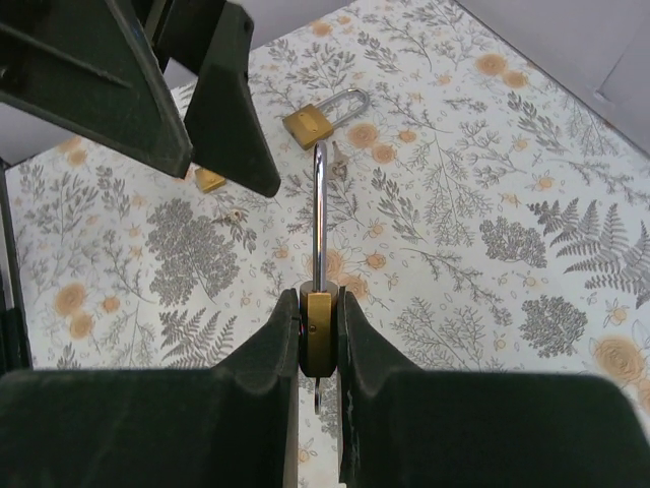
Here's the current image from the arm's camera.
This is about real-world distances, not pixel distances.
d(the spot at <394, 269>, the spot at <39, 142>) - 59 centimetres
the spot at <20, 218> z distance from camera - 53 centimetres
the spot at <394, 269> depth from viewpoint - 42 centimetres
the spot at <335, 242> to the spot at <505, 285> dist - 18 centimetres
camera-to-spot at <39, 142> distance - 62 centimetres
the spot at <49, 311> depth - 46 centimetres
